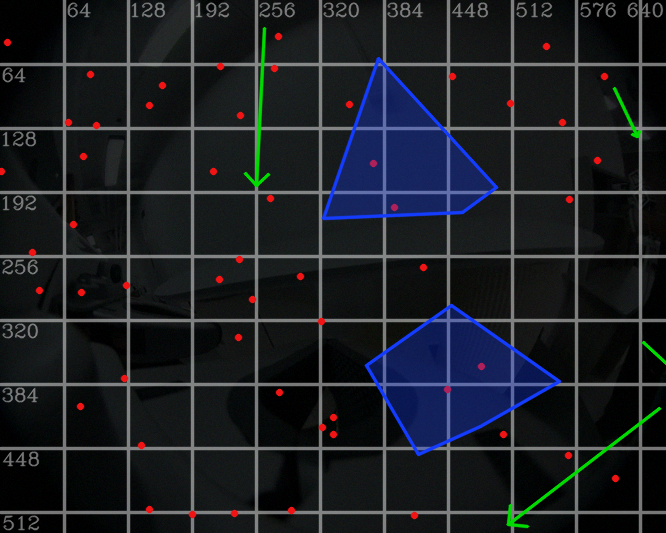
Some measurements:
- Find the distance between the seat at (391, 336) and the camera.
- 507 millimeters
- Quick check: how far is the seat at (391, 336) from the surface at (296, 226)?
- 680 millimeters
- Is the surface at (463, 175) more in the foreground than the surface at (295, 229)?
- yep
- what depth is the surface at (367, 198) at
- 667 millimeters
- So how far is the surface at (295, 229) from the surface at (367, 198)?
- 405 millimeters
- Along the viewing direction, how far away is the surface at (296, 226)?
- 812 millimeters
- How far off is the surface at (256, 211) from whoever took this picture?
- 867 millimeters
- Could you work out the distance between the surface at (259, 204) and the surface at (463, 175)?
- 1049 millimeters
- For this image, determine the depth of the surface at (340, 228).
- 743 millimeters
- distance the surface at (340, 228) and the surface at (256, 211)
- 529 millimeters
